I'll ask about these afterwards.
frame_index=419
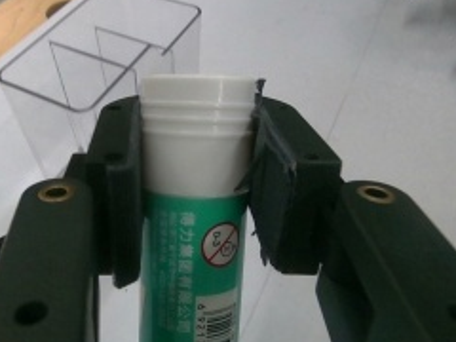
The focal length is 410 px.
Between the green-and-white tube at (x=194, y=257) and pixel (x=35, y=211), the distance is 4.4 cm.
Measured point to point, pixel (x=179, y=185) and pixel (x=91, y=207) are 2.9 cm apart.
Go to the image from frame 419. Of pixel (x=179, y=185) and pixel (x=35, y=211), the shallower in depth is pixel (x=35, y=211).
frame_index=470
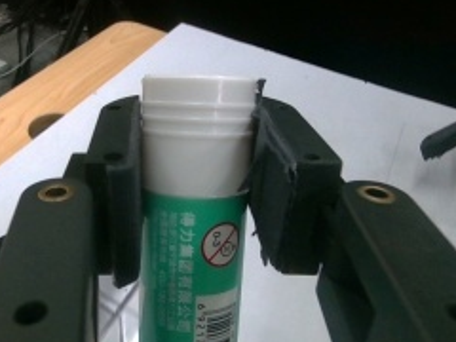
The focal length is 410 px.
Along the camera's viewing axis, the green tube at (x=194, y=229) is 10.1 cm out.
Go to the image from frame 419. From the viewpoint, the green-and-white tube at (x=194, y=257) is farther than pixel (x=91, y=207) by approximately 2.8 cm.
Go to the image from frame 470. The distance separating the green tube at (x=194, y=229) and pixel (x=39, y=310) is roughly 5.2 cm.
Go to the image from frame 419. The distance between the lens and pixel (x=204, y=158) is 9.9 cm.
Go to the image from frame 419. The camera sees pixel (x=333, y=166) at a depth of 8.5 cm.
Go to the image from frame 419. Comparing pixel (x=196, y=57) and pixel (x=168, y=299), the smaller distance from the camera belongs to pixel (x=168, y=299).
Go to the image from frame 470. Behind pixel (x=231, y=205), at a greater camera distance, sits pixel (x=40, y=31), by 160.7 cm.
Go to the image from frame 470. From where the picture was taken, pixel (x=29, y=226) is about 6.4 cm away.
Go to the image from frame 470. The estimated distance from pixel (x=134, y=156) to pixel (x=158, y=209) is 2.2 cm.
